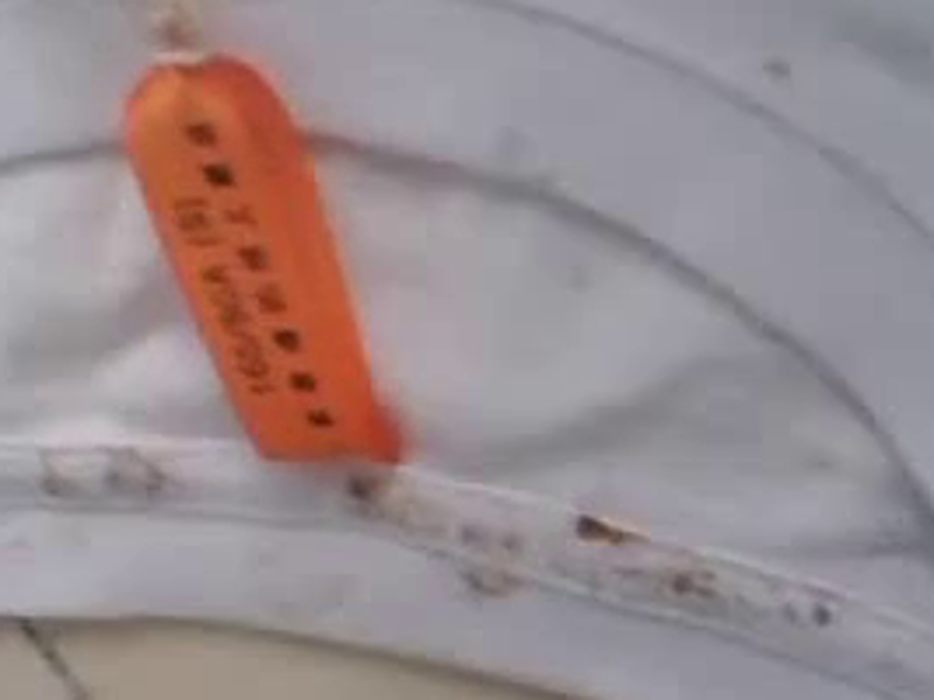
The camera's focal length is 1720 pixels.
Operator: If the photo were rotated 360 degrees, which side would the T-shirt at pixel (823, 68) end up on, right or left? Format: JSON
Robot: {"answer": "right"}
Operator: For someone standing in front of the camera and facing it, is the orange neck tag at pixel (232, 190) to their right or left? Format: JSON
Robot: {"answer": "right"}
